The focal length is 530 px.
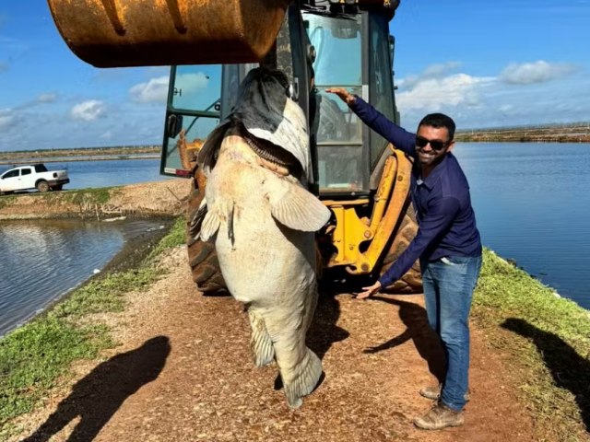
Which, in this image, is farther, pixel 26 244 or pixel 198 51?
pixel 26 244

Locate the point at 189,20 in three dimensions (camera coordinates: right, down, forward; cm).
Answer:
(-43, -83, 218)

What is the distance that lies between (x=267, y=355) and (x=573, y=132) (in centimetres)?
7427

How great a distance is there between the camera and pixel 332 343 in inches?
193

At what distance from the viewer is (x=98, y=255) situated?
13.9 metres

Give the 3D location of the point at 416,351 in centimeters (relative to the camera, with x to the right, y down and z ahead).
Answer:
(108, 116, 470)

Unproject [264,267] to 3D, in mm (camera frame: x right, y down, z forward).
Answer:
(-161, 243, 2760)

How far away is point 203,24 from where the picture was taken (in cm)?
218

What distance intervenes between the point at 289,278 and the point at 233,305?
347 centimetres

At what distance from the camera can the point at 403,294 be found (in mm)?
6234

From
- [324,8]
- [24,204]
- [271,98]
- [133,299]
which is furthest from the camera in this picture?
[24,204]

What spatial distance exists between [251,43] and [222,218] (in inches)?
34.3

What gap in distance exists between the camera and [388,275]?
328 cm

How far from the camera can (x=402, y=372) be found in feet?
14.2

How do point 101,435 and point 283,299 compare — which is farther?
point 101,435

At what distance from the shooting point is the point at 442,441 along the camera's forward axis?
339cm

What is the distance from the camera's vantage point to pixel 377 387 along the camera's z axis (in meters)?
4.08

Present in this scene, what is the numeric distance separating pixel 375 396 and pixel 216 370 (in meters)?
1.42

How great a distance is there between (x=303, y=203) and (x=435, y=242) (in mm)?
1079

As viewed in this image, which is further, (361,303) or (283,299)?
(361,303)

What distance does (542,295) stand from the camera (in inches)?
245

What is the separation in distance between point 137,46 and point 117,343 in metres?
4.10

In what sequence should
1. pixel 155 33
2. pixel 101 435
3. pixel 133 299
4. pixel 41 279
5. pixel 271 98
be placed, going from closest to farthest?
pixel 155 33, pixel 271 98, pixel 101 435, pixel 133 299, pixel 41 279
